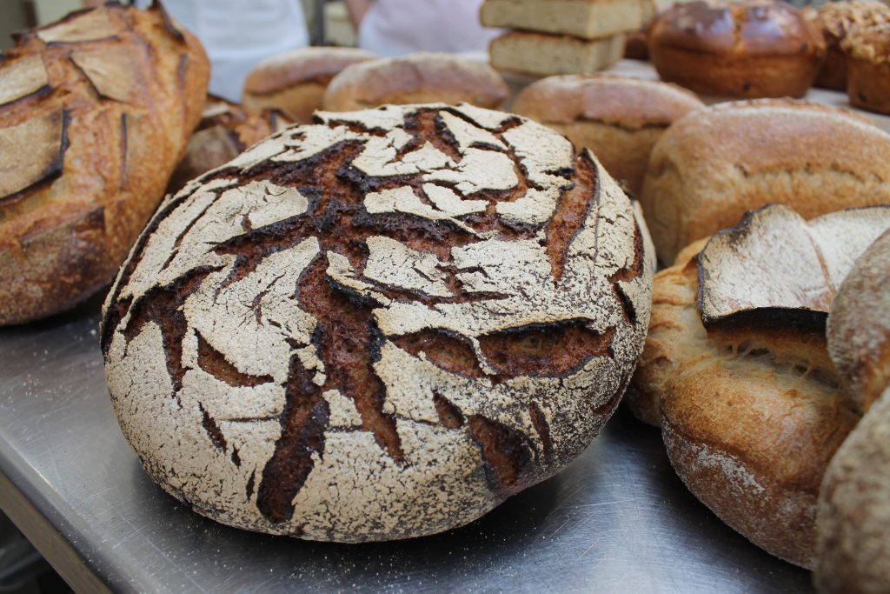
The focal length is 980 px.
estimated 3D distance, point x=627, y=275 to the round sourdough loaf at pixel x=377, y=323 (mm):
149
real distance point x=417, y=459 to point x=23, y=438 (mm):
272
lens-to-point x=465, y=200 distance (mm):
537
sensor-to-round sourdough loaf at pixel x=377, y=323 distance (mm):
496
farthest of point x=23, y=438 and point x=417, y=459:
point x=23, y=438
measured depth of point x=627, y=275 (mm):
548
